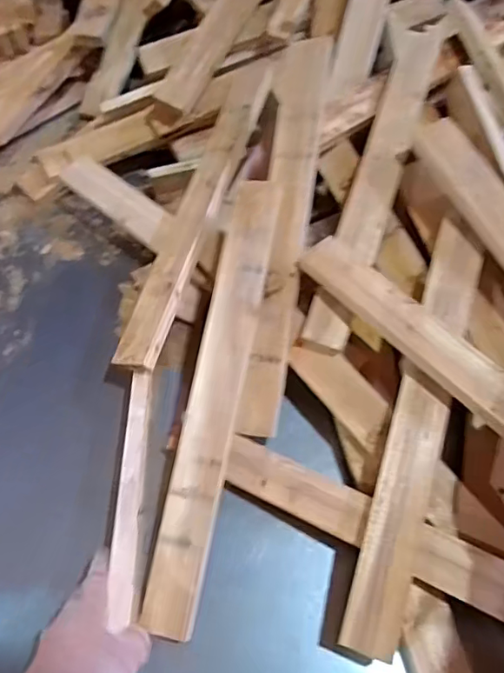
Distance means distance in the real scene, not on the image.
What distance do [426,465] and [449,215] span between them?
0.296 meters

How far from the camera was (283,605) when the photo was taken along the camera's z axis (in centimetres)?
56.0

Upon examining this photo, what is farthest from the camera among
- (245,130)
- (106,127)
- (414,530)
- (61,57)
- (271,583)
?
(61,57)

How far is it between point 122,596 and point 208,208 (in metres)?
0.452

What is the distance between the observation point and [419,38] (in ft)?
2.400

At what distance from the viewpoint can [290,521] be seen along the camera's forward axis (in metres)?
0.572

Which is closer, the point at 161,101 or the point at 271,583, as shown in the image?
the point at 271,583

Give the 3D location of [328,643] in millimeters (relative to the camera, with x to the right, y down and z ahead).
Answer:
(75, 301, 529)

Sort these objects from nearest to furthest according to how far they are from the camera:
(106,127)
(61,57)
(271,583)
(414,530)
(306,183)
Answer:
1. (414,530)
2. (271,583)
3. (306,183)
4. (106,127)
5. (61,57)

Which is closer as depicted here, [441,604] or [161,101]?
[441,604]

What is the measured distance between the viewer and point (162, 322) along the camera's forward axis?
24.91 inches

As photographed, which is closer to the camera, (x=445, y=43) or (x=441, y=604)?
(x=441, y=604)

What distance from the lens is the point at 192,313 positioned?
713 millimetres

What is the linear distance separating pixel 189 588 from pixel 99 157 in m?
0.616

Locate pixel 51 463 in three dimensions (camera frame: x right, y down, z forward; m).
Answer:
(-0.230, 0.146, 0.618)

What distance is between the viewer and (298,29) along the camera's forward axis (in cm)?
81.2

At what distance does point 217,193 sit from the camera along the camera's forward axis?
696 mm

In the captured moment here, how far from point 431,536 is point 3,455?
0.476m

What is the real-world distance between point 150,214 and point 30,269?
196mm

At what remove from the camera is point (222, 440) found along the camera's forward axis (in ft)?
1.836

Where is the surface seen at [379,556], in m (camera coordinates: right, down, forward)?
(0.121, 0.209, 0.512)

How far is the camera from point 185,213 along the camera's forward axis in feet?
2.288

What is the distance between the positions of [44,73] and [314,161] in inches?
21.54
